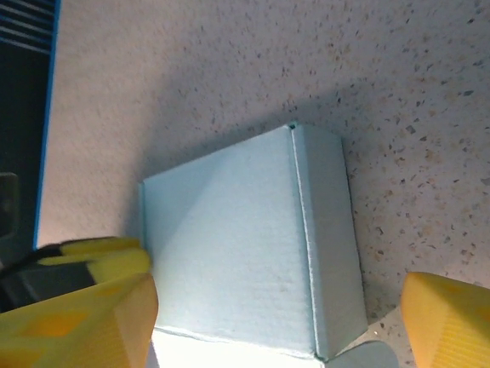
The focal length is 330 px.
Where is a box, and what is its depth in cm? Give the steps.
Location: (248, 235)
Edge pixels: (236, 144), (265, 350)
Span in the image = sqrt((265 - 236)**2 + (350 - 144)**2) = 208 px
Actual span ~ 10.1 cm
Distance = focal length * actual span / span in the image = 330 * 10.1 / 208 = 16.0 cm
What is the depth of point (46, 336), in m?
0.063
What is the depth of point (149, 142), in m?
0.329
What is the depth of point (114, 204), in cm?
37.2
